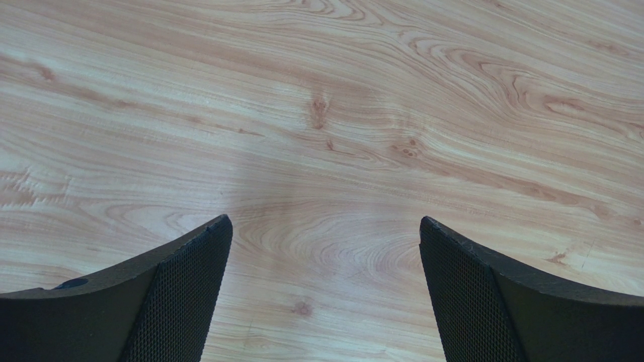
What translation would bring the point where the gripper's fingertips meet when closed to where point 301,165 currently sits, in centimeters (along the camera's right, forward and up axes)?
(-2.1, 13.2, 3.5)

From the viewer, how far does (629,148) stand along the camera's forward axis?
354mm

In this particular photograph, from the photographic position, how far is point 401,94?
0.303 m

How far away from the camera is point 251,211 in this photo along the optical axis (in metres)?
0.271

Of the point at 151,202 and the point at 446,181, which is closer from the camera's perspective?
the point at 151,202

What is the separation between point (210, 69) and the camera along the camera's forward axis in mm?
269

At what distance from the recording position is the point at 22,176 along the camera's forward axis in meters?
0.239

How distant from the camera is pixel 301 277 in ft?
0.906

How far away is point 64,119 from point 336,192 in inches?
8.65

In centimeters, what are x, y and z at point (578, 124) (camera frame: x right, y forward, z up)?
(26.7, 34.2, 6.3)

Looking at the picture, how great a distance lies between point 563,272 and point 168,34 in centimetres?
43.1

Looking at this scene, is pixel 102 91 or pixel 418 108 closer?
pixel 102 91

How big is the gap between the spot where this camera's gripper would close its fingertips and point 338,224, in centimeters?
13.7

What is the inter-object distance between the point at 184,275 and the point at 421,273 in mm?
243

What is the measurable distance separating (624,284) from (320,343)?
329mm

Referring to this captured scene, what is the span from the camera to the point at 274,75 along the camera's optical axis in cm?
28.0

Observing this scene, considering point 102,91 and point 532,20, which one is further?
point 532,20

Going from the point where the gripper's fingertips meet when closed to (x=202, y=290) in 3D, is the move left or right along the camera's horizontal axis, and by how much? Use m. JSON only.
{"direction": "left", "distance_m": 0.043}

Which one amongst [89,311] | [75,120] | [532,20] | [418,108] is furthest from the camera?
[532,20]

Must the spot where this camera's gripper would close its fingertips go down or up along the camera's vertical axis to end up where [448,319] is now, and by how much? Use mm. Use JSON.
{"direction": "down", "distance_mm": 28}

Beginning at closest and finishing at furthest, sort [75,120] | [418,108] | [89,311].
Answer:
1. [89,311]
2. [75,120]
3. [418,108]

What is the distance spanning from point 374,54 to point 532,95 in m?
0.173

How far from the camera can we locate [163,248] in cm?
10.5

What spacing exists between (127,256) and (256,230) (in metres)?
0.100

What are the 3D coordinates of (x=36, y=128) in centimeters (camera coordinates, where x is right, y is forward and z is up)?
(-21.7, 24.2, 4.1)

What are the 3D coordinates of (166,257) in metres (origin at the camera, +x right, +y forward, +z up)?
(-0.047, 0.095, -0.022)

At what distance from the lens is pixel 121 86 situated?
255mm
